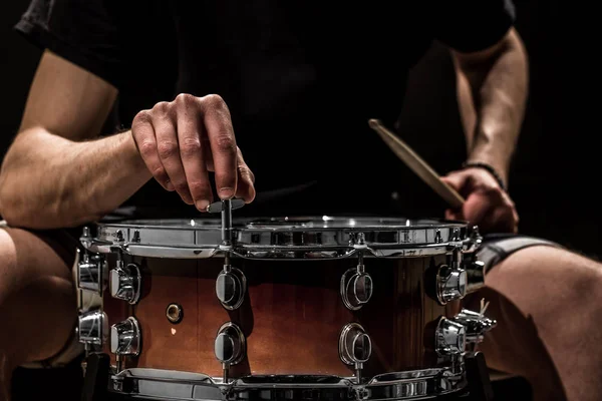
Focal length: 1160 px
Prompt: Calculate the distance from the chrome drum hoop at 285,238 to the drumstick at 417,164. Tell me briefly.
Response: That's roughly 34.0 centimeters.

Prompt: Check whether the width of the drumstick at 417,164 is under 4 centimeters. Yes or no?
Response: Yes.

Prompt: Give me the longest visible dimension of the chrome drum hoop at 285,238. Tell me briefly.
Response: 35.7 centimeters end to end.

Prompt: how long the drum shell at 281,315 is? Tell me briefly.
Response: around 30.7 centimeters

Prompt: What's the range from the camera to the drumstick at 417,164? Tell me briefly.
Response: 132.1 centimeters or so.

